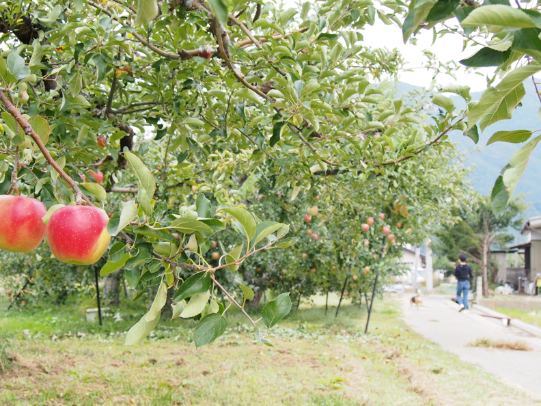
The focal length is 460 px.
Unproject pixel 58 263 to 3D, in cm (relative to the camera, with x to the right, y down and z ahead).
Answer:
(-366, 104, 793)

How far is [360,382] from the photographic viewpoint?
427cm

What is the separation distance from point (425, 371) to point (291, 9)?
13.9ft

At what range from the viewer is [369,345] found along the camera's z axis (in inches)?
262

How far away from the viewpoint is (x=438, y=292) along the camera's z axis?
2920cm

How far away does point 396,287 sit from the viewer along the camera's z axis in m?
34.5

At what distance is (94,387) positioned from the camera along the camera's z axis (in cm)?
376

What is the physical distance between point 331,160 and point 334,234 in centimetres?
512

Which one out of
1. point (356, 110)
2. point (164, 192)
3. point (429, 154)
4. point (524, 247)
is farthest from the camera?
point (524, 247)

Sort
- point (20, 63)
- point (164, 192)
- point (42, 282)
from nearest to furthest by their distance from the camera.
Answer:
1. point (20, 63)
2. point (164, 192)
3. point (42, 282)

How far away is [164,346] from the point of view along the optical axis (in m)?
5.86

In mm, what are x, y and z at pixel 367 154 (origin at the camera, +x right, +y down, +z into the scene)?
(537, -269, 2579)

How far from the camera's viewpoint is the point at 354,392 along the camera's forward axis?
12.6ft

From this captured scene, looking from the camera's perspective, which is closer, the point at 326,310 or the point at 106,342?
the point at 106,342

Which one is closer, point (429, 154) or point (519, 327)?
point (429, 154)

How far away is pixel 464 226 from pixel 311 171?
81.5 feet

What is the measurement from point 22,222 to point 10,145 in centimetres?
27

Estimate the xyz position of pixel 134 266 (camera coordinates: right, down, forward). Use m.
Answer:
(-0.36, 0.17, 1.24)

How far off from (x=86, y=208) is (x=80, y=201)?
0.13 feet

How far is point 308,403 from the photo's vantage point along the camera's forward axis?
3480 mm

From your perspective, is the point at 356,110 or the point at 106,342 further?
the point at 106,342

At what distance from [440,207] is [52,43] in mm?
6585

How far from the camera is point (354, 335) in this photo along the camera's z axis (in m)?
7.50
